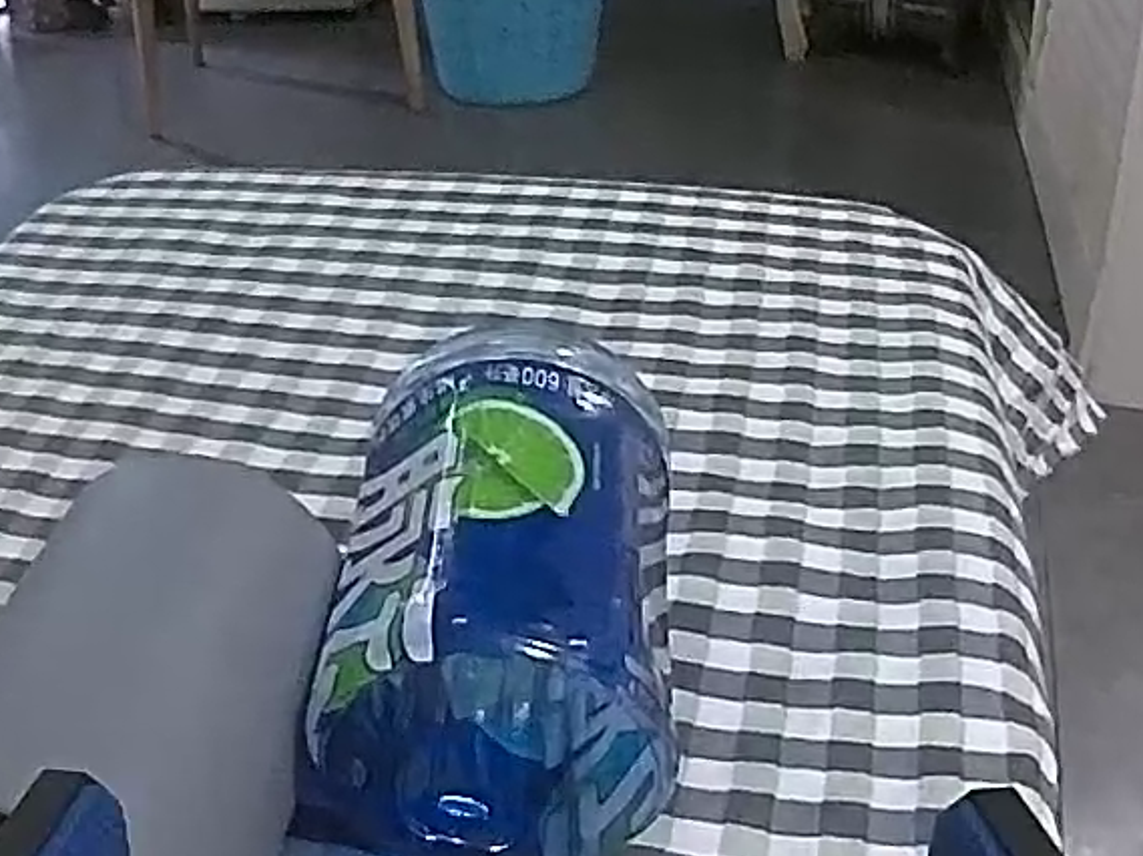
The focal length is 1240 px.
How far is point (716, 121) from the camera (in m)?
1.930
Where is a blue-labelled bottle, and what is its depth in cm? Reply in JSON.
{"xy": [483, 722], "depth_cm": 20.8}
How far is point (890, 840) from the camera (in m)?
0.239
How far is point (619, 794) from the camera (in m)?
0.221
